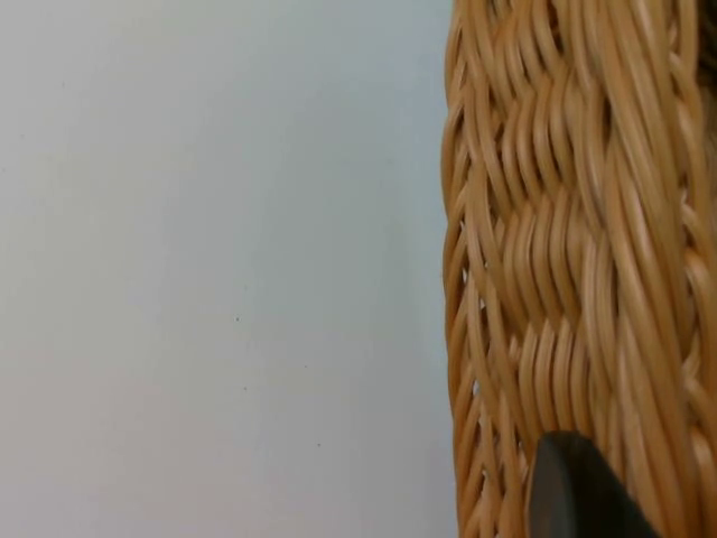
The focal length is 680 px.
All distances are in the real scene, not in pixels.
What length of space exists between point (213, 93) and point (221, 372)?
0.138 metres

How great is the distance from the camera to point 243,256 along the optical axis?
1.053ft

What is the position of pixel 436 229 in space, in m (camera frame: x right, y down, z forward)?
(0.042, -0.030, 0.392)

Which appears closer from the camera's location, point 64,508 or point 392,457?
point 64,508

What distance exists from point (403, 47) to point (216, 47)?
0.126 metres

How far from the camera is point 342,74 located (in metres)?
0.387

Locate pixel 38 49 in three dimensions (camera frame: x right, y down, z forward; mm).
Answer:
(-138, -99, 297)

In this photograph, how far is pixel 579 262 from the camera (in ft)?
0.381

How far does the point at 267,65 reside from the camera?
0.361 metres

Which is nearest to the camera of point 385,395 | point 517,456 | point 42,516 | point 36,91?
point 517,456

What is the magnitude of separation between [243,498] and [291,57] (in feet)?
0.744

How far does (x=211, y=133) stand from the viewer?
331 mm

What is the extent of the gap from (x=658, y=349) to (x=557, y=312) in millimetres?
20

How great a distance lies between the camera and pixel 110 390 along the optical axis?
0.894 feet

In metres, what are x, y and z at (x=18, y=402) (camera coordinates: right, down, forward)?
(-0.126, 0.044, 0.254)

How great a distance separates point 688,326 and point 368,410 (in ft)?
0.781

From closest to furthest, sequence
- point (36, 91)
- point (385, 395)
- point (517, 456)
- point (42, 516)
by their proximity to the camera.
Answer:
point (517, 456)
point (42, 516)
point (36, 91)
point (385, 395)

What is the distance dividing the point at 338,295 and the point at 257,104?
10.5 cm

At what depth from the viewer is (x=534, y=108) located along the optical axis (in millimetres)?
126

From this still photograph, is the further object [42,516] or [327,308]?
[327,308]

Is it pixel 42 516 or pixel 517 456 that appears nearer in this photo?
pixel 517 456

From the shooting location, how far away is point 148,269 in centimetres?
29.5

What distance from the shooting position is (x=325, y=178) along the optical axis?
1.181 ft
